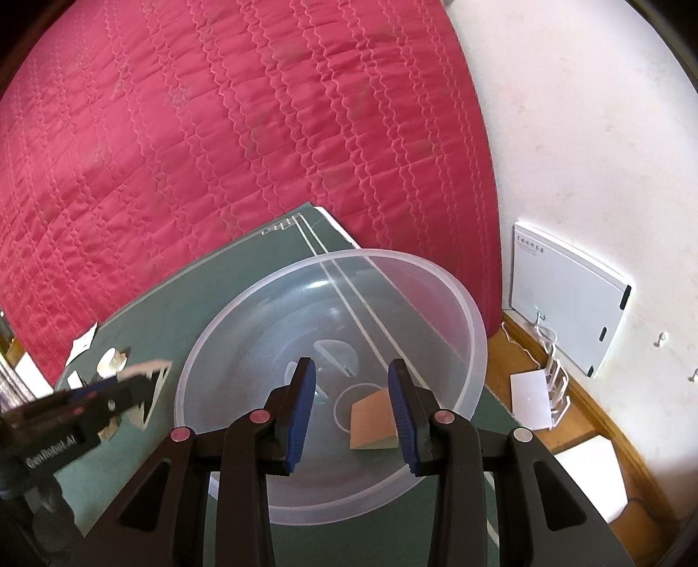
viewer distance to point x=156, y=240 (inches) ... 18.8
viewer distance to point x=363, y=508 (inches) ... 3.3
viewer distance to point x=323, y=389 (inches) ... 7.1
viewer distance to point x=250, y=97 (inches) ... 15.7
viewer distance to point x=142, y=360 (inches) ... 11.2
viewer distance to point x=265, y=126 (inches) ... 17.3
